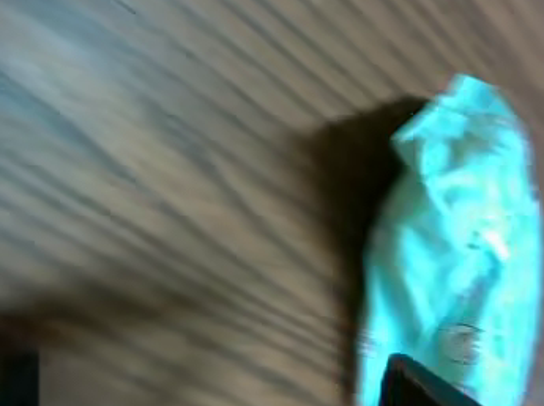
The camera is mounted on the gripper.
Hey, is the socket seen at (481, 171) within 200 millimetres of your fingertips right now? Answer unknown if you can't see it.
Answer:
unknown
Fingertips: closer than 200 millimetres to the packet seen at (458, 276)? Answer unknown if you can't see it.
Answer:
Yes.
